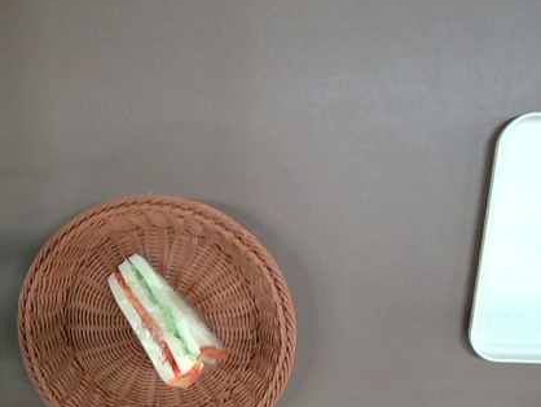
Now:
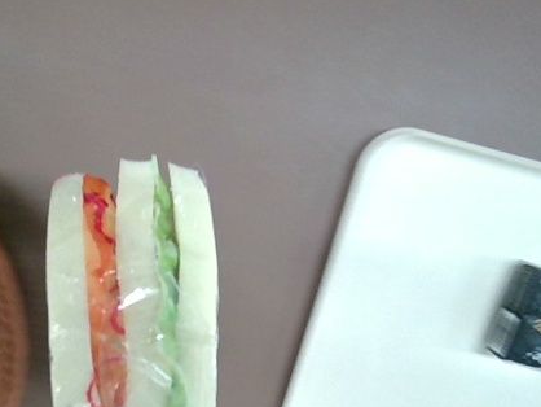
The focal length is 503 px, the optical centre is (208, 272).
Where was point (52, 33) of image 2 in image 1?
[269, 107]
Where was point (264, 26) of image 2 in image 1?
[412, 69]
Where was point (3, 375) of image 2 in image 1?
[283, 341]
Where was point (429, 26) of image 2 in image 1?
[529, 41]
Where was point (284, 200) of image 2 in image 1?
[445, 183]
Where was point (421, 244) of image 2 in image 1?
out of view
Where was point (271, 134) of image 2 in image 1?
[428, 139]
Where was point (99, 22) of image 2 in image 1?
[299, 93]
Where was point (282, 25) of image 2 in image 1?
[425, 65]
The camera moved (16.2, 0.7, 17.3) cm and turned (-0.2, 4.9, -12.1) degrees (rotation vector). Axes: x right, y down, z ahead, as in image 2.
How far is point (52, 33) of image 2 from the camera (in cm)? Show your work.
Same point in image 1: (269, 107)
Lens distortion: small
Without the rotation = (269, 107) rotated by (0.2, -4.9, 12.1) degrees = (259, 118)
Disparity in x = 259 - 52 = 207 px
Pixels from centre = 259 - 208 = 51 px
Depth = (focal length × move right - pixels from centre × move ahead) / disparity = (503 × 16.2 - 51 × 17.3) / 207 = (8148.6 - 882.3) / 207 = 7266.3 / 207 = 35.1 cm
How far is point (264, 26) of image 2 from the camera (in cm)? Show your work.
Same point in image 1: (412, 69)
Lens distortion: small
Without the rotation = (412, 69) rotated by (0.2, -4.9, 12.1) degrees = (400, 115)
Disparity in x = 400 - 264 = 136 px
Pixels from centre = 400 - 208 = 192 px
Depth = (focal length × move right - pixels from centre × move ahead) / disparity = (503 × 16.2 - 192 × 17.3) / 136 = (8148.6 - 3321.6) / 136 = 4827 / 136 = 35.5 cm
